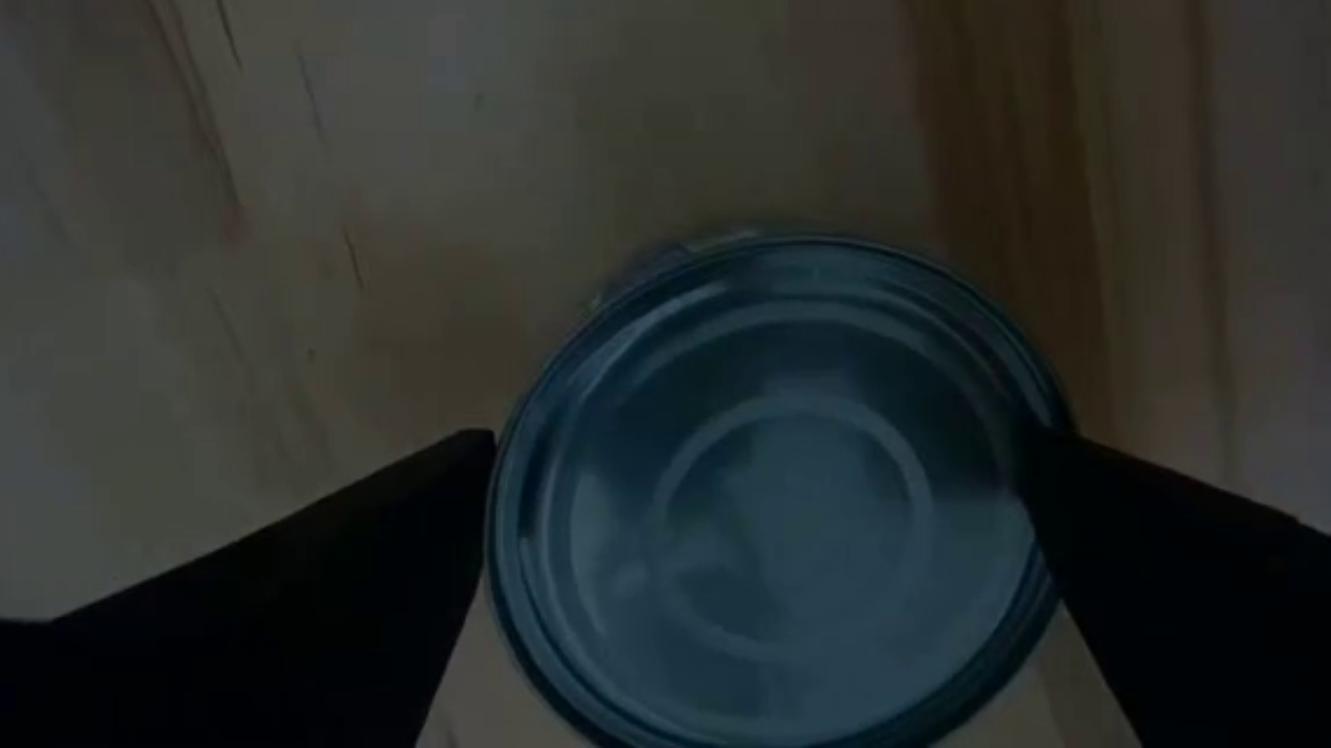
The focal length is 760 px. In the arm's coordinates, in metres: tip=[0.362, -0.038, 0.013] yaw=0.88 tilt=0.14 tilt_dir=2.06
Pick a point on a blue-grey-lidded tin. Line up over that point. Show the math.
Blue-grey-lidded tin: pixel (773, 494)
Going straight down, the gripper lands at: (763, 458)
Error right in the image ≈ 0.002 m
Error up in the image ≈ -0.004 m
Image right, in the arm's axes = (cos(yaw), sin(yaw)) = (cos(0.88), sin(0.88)) = (0.637, 0.771)
Image up, in the arm's axes = (-sin(yaw), cos(yaw)) = (-0.771, 0.637)
Move = error right · image right + error up · image up = 0.002 · (0.637, 0.771) + (-0.004) · (-0.771, 0.637) = (0.004, -0.001) m
New position = tip + move = (0.362, -0.038) + (0.004, -0.001) = (0.366, -0.039) m
Length of the move = √(0.004² + (-0.001)²) = 0.004 m
Lined up before moving (within 0.02 m)? 0.004 < 0.02, so yes
